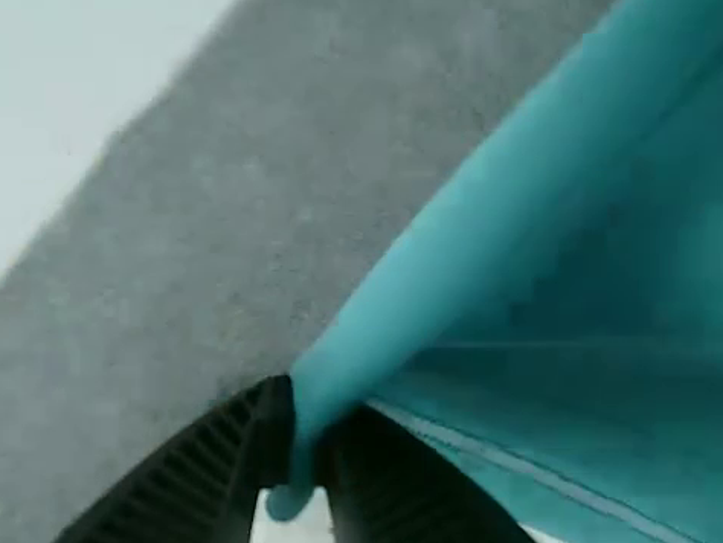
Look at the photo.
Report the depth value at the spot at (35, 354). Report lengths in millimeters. 495 mm
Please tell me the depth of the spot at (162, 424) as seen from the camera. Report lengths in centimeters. 41.8 cm
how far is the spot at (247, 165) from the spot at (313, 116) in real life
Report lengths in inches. 2.1 in
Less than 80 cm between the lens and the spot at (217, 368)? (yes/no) yes
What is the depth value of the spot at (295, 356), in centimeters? 38.4 cm
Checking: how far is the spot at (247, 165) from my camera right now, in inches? 17.4 in
